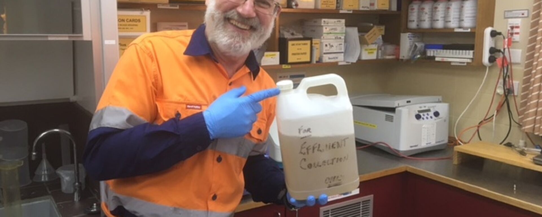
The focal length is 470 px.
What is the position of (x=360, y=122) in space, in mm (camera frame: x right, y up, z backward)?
(573, -91, -2994)

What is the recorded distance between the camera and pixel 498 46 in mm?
2826

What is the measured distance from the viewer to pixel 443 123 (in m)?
2.90

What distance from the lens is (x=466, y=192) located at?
2.38 m

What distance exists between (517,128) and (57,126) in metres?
2.57

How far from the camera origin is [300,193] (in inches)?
57.0

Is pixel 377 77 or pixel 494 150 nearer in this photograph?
pixel 494 150

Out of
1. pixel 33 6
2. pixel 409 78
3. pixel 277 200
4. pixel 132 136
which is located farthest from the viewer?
pixel 409 78

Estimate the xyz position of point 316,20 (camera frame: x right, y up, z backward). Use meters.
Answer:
(0.28, 0.55, -2.94)

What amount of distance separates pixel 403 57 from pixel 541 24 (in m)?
0.95

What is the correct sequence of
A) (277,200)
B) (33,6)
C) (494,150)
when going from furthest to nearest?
1. (494,150)
2. (33,6)
3. (277,200)

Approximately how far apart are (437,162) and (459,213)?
0.36 meters

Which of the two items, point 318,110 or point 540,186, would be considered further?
point 540,186

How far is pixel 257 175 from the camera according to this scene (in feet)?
5.44

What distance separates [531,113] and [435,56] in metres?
0.71

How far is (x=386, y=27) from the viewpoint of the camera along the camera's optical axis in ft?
11.3

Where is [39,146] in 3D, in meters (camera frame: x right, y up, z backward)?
(-1.10, -0.18, -2.24)

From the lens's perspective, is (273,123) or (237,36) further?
(273,123)

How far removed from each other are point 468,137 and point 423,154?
43cm

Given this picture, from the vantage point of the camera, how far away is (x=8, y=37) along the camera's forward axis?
66.5 inches

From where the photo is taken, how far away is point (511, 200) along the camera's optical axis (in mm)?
2139

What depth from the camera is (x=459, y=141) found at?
3.09m

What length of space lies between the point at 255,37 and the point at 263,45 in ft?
4.28
